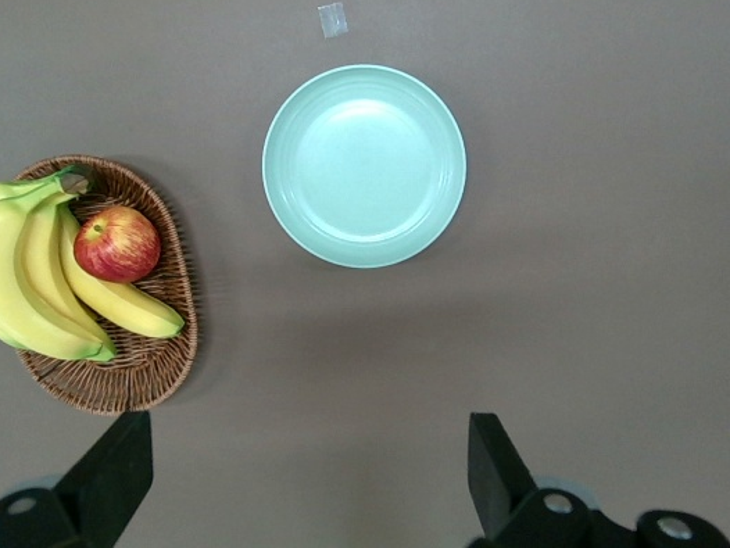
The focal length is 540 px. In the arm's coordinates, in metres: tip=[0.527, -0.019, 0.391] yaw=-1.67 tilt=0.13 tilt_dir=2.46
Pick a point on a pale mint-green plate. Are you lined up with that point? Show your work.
Pale mint-green plate: at (364, 149)
Going straight down, the gripper lands at: (362, 207)
Offset right in the picture ≈ 0.002 m
Offset up in the picture ≈ 0.059 m
Picture right, in the arm's axes = (cos(yaw), sin(yaw)) = (cos(-1.67), sin(-1.67)) = (-0.099, -0.995)
Picture up, in the arm's axes = (-sin(yaw), cos(yaw)) = (0.995, -0.099)
Move = offset right × picture right + offset up × picture up = 0.002 × (-0.099, -0.995) + 0.059 × (0.995, -0.099) = (0.059, -0.008) m
New position = tip + move = (0.527, -0.019) + (0.059, -0.008) = (0.586, -0.027) m
Distance to move = √(0.059² + (-0.008)²) = 0.060 m
Lined up (within 0.02 m)? 0.060 ≥ 0.02, so no
